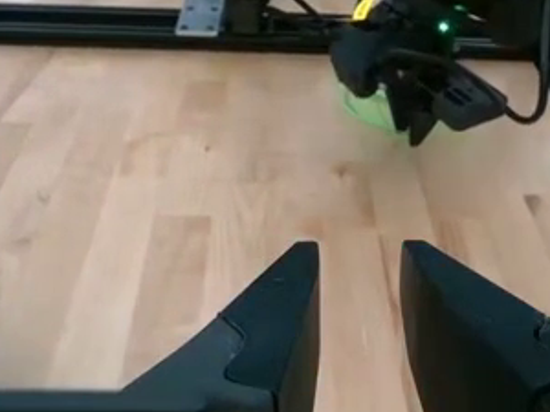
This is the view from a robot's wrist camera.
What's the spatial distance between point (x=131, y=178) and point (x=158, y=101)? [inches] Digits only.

4.9

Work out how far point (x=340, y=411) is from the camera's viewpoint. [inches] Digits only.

15.1

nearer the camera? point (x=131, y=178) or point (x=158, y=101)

point (x=131, y=178)

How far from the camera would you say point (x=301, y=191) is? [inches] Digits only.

21.2

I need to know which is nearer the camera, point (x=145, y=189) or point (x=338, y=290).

point (x=338, y=290)

